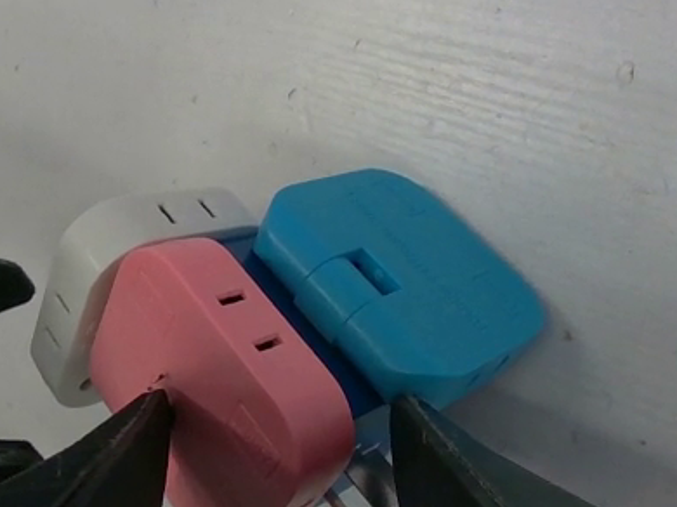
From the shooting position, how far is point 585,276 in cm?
17.7

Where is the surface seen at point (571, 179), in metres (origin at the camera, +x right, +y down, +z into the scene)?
(0.059, -0.018, 0.180)

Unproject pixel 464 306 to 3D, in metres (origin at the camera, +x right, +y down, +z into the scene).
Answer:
(0.030, 0.013, 0.164)

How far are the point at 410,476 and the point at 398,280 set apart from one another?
0.051 metres

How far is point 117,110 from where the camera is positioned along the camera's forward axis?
275 mm

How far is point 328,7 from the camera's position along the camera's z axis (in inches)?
8.68

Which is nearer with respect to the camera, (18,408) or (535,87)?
(535,87)

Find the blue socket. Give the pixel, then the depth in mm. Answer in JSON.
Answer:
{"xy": [405, 282], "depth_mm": 161}

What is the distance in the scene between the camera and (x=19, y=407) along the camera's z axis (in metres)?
0.316

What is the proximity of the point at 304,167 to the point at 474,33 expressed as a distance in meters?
0.065

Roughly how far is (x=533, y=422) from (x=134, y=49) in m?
0.201

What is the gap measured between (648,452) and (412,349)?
0.230 ft

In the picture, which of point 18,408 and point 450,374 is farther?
point 18,408

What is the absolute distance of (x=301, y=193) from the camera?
0.560ft

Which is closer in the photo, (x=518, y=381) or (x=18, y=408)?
(x=518, y=381)

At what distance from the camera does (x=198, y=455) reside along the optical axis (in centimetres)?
13.7

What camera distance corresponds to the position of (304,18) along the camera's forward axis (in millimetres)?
226

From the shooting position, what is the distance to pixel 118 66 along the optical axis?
0.899 feet
